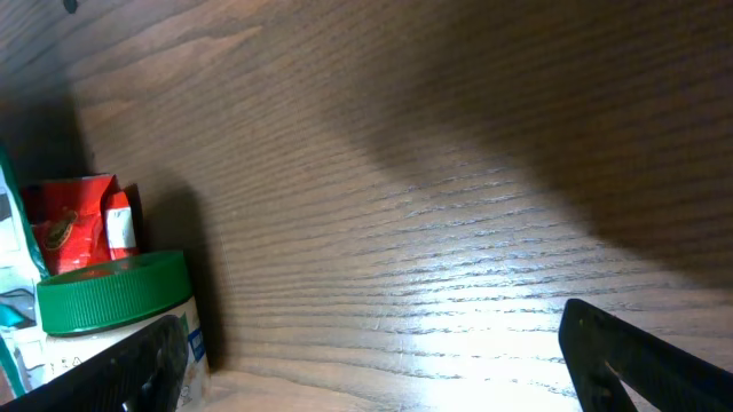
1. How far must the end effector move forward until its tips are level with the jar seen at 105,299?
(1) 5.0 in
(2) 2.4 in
(2) 2.4 in
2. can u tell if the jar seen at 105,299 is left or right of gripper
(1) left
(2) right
(1) left
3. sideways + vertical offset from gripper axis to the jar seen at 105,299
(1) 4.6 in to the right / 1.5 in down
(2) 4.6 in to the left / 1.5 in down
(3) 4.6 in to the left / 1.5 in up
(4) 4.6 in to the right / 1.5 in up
(2) 4.6 in to the left / 1.5 in down
